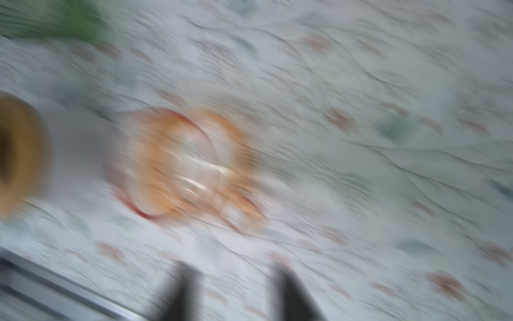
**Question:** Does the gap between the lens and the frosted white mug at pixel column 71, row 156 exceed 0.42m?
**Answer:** no

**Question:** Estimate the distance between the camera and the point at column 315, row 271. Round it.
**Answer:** Somewhere near 0.22m.

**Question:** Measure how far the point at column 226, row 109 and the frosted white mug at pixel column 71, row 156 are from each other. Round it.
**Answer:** approx 0.15m

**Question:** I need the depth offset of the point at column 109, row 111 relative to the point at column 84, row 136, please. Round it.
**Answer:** Roughly 0.05m farther from the camera.

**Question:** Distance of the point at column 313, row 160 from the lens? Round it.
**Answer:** Looks like 0.22m.

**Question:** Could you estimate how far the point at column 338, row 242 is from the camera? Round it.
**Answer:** It's roughly 0.22m from the lens.

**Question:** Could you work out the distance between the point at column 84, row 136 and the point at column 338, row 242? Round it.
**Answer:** I'd say 0.27m.

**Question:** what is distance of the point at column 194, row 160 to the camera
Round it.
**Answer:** 0.23m from the camera.

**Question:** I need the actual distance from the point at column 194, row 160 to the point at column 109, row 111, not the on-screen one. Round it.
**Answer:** It's about 0.12m.

